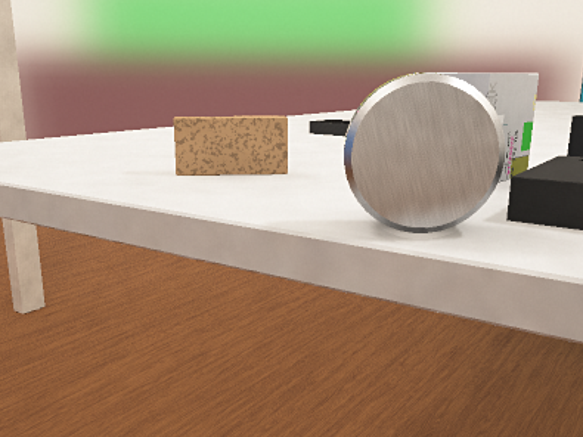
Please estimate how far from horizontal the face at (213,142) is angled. ~90 degrees
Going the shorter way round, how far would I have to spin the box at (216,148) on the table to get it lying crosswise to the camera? ~8 degrees
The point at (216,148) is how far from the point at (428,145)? ~9.7 inches
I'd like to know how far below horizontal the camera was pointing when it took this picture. ~13 degrees
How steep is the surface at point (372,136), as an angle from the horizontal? ~90 degrees
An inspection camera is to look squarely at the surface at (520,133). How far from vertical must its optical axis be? ~90 degrees
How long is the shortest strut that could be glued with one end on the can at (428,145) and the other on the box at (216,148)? ~7.1 inches
